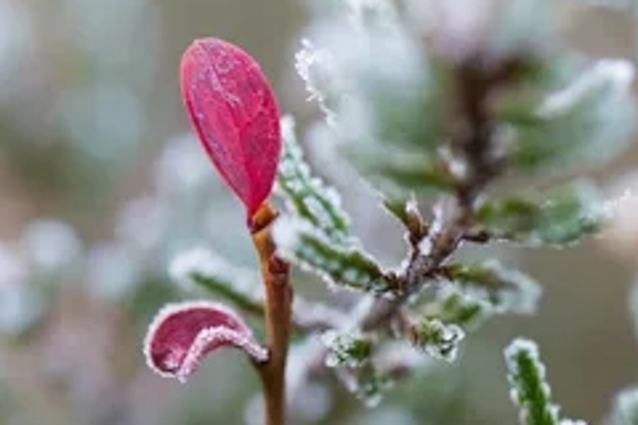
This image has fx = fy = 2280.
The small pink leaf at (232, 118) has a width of 0.5 cm.
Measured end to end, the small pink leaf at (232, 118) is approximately 1.1 cm.
